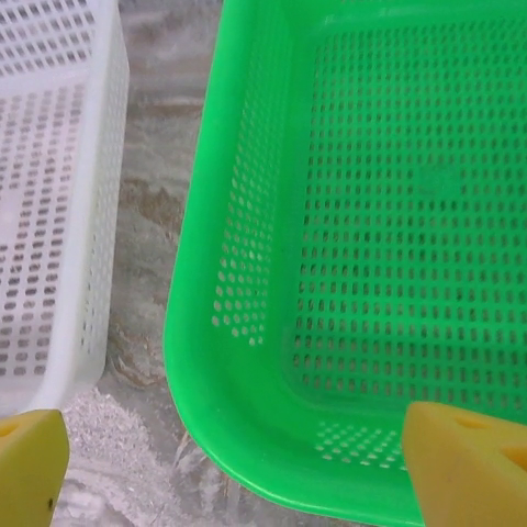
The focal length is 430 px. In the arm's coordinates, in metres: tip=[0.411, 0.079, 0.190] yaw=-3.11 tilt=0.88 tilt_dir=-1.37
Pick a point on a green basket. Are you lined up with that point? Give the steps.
Green basket: pixel (378, 258)
Going straight down, the gripper lands at: (277, 438)
Offset right in the picture ≈ 0.062 m
Offset up in the picture ≈ 0.108 m
Picture right, in the arm's axes = (cos(yaw), sin(yaw)) = (cos(-3.11), sin(-3.11)) = (-1.000, -0.032)
Picture up, in the arm's axes = (-sin(yaw), cos(yaw)) = (0.032, -1.000)
Move = offset right · picture right + offset up · picture up = 0.062 · (-1.000, -0.032) + 0.108 · (0.032, -1.000) = (-0.059, -0.110) m
Goal = tip + move = (0.411, 0.079) + (-0.059, -0.110) = (0.352, -0.031) m
Length of the move = √((-0.059)² + (-0.110)²) = 0.125 m
Lined up (within 0.02 m)? 0.125 ≥ 0.02, so no
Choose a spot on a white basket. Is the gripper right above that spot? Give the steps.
White basket: pixel (2, 92)
Going straight down, the gripper lands at: (277, 438)
Offset right in the picture ≈ -0.244 m
Offset up in the picture ≈ 0.308 m
Picture right, in the arm's axes = (cos(yaw), sin(yaw)) = (cos(-3.11), sin(-3.11)) = (-1.000, -0.032)
Picture up, in the arm's axes = (-sin(yaw), cos(yaw)) = (0.032, -1.000)
Move = offset right · picture right + offset up · picture up = -0.244 · (-1.000, -0.032) + 0.308 · (0.032, -1.000) = (0.254, -0.300) m
Goal = tip + move = (0.411, 0.079) + (0.254, -0.300) = (0.665, -0.221) m
Length of the move = √(0.254² + (-0.300)²) = 0.393 m
Lined up (within 0.02 m)? 0.393 ≥ 0.02, so no
